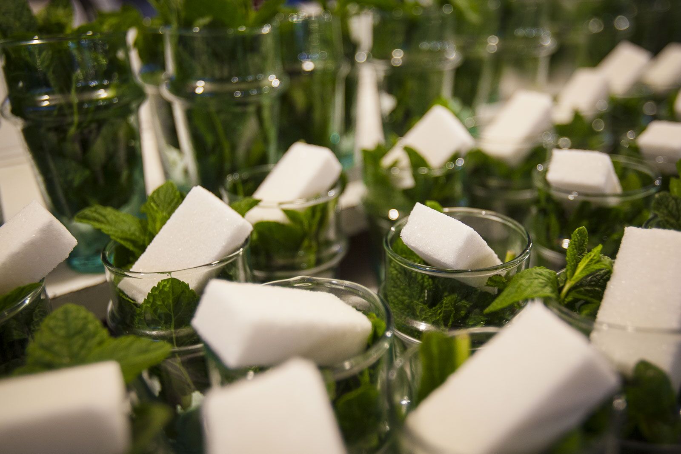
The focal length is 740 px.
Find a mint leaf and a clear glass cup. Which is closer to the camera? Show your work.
Mint leaf: pixel (527, 288), depth ≈ 25.4 cm
Clear glass cup: pixel (225, 98), depth ≈ 37.1 cm
Depths: 25.4 < 37.1
Closer: mint leaf
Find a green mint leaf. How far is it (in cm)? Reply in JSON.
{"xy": [131, 354], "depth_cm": 23.9}
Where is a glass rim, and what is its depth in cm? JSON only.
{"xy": [167, 272], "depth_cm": 27.2}
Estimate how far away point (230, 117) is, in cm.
37.8
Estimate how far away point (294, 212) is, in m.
0.333
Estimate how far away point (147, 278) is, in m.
0.275
